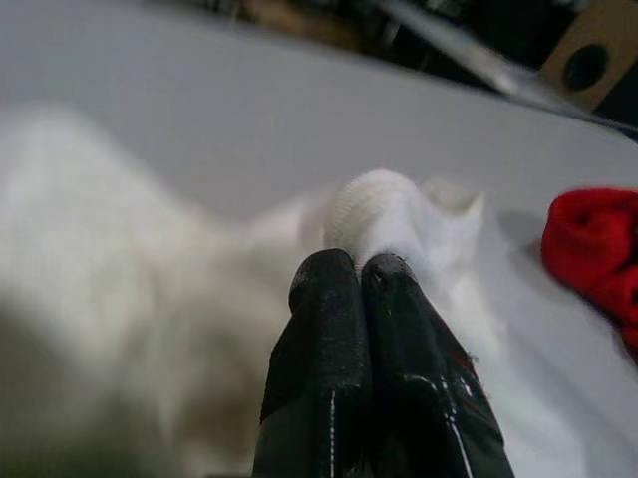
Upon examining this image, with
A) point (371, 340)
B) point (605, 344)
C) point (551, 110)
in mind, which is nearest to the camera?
point (371, 340)

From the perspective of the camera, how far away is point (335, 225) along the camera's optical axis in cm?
10.1

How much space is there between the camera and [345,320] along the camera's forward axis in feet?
0.21

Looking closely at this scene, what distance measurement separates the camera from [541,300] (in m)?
0.32

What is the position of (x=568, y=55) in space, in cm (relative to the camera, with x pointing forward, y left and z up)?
(97.8, -61.7, 48.0)

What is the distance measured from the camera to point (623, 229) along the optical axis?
347 mm

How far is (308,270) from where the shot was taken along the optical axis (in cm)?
8.0

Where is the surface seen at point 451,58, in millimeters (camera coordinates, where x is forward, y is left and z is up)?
(927, -305, 444)

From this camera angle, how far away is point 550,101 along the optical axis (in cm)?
85.2

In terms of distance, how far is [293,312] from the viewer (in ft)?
0.24

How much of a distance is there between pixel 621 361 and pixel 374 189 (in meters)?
0.31

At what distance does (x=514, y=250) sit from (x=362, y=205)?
0.992 ft

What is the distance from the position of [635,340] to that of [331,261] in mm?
342

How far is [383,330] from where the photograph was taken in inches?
2.58

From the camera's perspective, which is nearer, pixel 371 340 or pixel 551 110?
pixel 371 340

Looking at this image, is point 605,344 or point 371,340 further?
point 605,344

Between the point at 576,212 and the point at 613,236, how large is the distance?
0.04 meters

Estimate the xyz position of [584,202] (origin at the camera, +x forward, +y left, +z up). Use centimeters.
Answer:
(35.6, -23.7, 4.0)

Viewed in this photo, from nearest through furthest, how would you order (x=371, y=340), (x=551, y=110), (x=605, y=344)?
1. (x=371, y=340)
2. (x=605, y=344)
3. (x=551, y=110)

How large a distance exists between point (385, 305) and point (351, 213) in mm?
34

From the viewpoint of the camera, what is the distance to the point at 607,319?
0.33m
